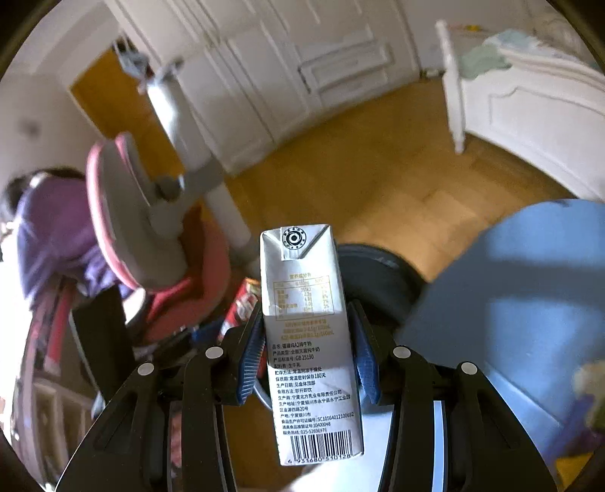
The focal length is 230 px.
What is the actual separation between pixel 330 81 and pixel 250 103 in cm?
68.2

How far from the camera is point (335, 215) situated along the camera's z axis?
1.066m

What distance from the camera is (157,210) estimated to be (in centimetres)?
44.8

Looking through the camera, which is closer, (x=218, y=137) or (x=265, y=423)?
(x=265, y=423)

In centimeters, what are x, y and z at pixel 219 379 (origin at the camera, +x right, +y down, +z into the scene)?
(-2.8, 4.2, 6.7)

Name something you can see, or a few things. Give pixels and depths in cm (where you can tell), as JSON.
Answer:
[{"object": "tall grey milk carton", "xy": [308, 340], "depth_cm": 9.7}, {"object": "red carton", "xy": [244, 302], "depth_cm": 23.3}, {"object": "bin", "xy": [378, 276], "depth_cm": 38.0}, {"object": "blue cloth", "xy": [510, 287]}, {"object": "pink chair", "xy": [125, 215], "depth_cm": 37.4}]

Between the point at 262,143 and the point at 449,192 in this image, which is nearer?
the point at 449,192

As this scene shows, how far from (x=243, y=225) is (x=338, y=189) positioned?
63.6cm

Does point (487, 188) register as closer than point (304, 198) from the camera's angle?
Yes

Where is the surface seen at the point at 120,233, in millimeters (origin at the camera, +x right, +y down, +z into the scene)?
(-360, -38, 355)

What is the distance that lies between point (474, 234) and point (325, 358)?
90.1 cm

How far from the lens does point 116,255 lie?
354 mm

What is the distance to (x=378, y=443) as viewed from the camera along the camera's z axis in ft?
0.397

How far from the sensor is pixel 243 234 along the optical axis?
0.702m

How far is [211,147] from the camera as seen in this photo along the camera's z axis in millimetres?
1539

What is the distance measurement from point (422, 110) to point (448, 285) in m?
1.754

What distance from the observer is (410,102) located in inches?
57.05

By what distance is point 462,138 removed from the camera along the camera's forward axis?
89.3 cm
